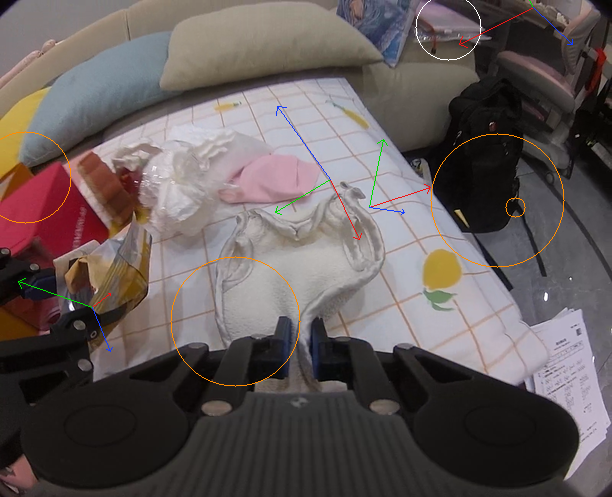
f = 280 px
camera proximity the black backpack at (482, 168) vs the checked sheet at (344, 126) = the checked sheet
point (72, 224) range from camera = 21.3 centimetres
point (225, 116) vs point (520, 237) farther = point (520, 237)
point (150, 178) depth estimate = 25.7 centimetres
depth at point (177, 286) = 25.0 centimetres
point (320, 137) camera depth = 36.1 centimetres
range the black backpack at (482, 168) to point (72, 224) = 80.0 centimetres
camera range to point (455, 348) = 20.4 centimetres
